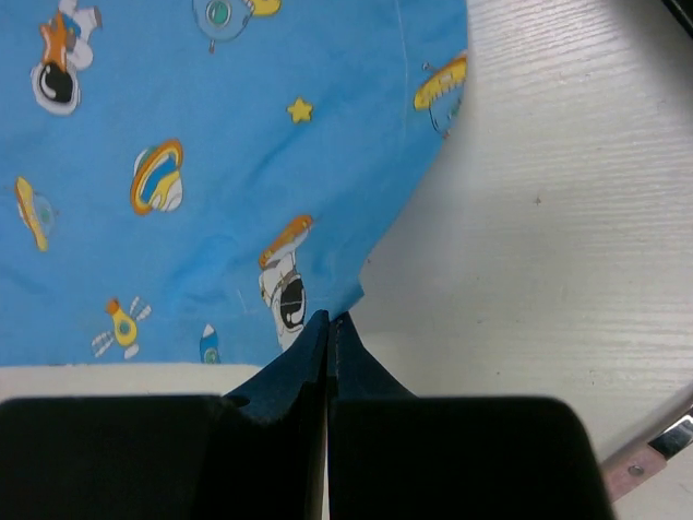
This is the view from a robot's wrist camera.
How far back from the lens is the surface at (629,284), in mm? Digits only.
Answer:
180
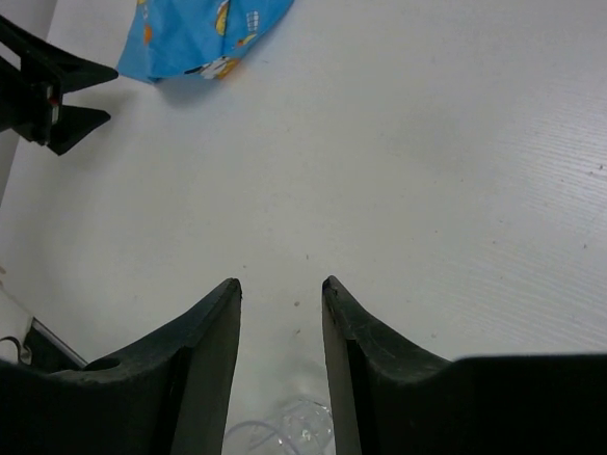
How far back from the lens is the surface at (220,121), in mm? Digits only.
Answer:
447
